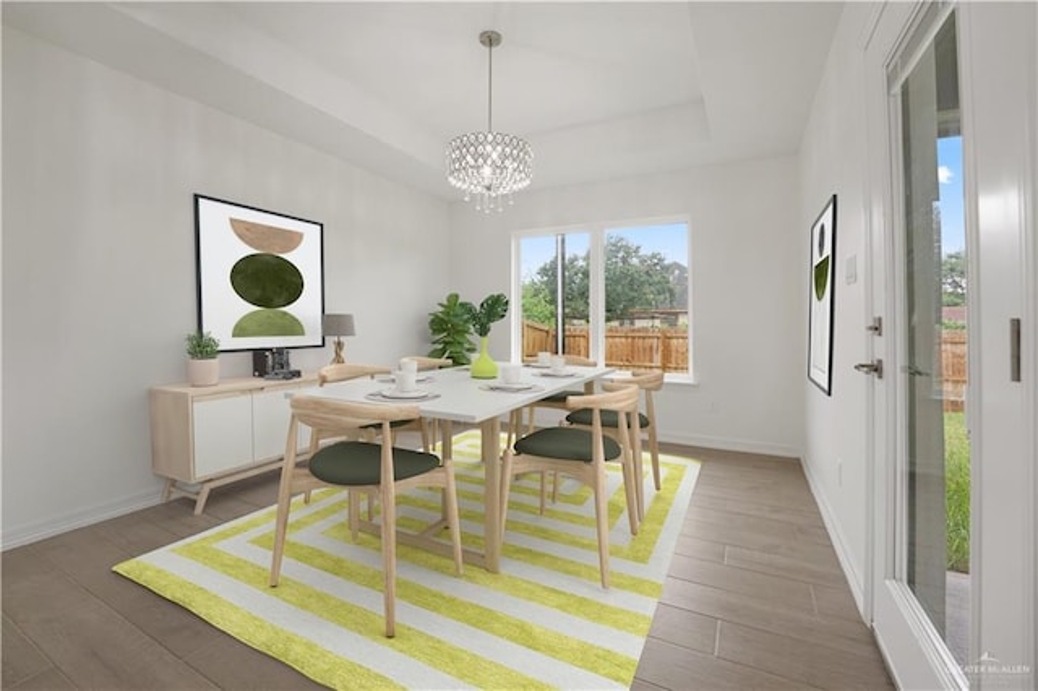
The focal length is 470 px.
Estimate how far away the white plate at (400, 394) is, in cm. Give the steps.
Edge pixels: (376, 394), (431, 395)
Physical size ≈ 24.2 cm
Size in pixels = √((431 - 376)² + (395 - 394)²) = 55 px
Distance from the camera = focal length · physical size / size in pixels = 470 · 24.2 / 55 = 206.8 cm
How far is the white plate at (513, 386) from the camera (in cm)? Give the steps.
Edge pixels: (488, 387), (533, 387)
Physical size ≈ 22.2 cm
Size in pixels = 533 - 488 = 45 px
Distance from the camera = focal length · physical size / size in pixels = 470 · 22.2 / 45 = 231.9 cm
